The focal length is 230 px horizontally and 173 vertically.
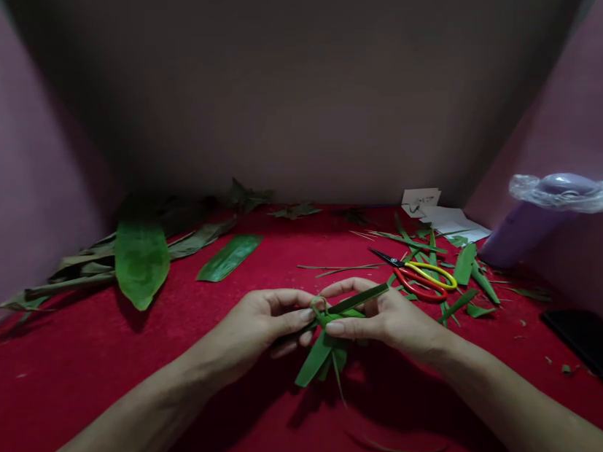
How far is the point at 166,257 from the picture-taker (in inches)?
16.82

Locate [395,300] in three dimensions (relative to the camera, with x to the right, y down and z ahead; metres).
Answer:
(0.095, 0.099, 0.221)

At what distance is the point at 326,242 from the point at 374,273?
0.127 meters

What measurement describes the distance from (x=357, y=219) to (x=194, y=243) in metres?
0.342

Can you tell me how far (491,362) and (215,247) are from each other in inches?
17.14

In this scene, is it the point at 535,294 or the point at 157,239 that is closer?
the point at 535,294

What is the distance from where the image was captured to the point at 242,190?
1.923 feet

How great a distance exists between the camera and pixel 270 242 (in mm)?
469

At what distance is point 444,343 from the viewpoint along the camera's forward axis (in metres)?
0.187

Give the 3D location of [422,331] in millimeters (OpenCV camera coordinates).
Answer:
(106, 122, 192)

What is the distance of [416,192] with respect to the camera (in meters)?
0.574

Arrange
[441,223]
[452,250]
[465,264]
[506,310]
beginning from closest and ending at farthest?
1. [506,310]
2. [465,264]
3. [452,250]
4. [441,223]

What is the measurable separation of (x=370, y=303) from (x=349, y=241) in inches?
9.14

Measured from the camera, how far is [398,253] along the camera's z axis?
1.390 feet

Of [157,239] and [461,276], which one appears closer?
[461,276]

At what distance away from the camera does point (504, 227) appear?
34.5 cm

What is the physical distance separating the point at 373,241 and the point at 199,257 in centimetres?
32.8

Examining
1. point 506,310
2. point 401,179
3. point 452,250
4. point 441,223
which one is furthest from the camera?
point 401,179

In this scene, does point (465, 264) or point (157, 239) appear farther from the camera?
point (157, 239)

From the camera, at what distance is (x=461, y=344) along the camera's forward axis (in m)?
0.190

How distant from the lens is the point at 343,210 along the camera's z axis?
1.835ft

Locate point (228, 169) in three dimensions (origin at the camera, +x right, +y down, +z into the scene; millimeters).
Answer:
(-169, -179, 564)

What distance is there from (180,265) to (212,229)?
0.109m
